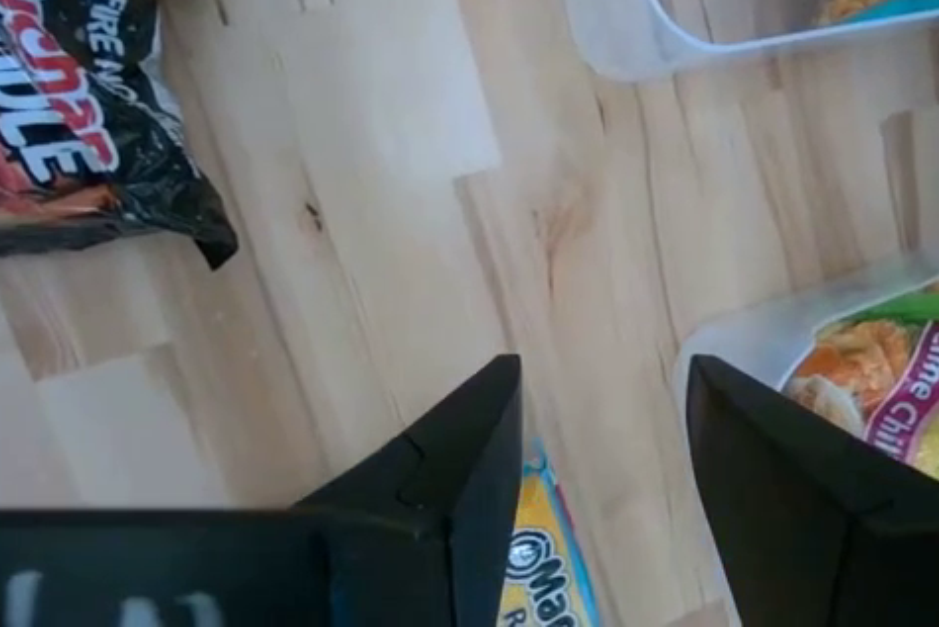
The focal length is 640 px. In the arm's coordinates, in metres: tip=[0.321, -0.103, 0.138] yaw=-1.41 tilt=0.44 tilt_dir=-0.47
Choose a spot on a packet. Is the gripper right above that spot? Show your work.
Packet: pixel (50, 165)
Where the gripper would land: (476, 320)
Gap right in the image ≈ -0.124 m
Gap up in the image ≈ 0.047 m
Image right, in the arm's axes = (cos(yaw), sin(yaw)) = (cos(-1.41), sin(-1.41)) = (0.160, -0.987)
Image up, in the arm's axes = (-sin(yaw), cos(yaw)) = (0.987, 0.160)
Move = gap right × image right + gap up × image up = -0.124 × (0.160, -0.987) + 0.047 × (0.987, 0.160) = (0.027, 0.130) m
Target = tip + move = (0.321, -0.103) + (0.027, 0.130) = (0.348, 0.027) m
Distance to move = √(0.027² + 0.130²) = 0.133 m
Lined up (within 0.02 m)? 0.133 ≥ 0.02, so no
